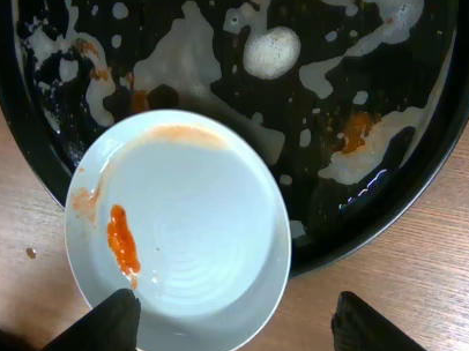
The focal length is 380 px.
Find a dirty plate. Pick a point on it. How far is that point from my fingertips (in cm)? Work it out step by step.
Where the fingertips would meet: at (232, 309), depth ≈ 9.5 cm
Dirty plate: at (179, 236), depth ≈ 29.4 cm
Forward = object depth − fingertip depth = 29.4 − 9.5 = 19.9 cm
Right of the fingertips ≈ -4.2 cm
Down from the fingertips ≈ 1.5 cm
Straight-line distance = √(forward² + right² + down²) = √(19.9² + (-4.2)² + 1.5²) = 20.4 cm
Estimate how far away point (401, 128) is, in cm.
23.3
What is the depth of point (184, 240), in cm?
29.3
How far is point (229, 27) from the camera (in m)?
0.255
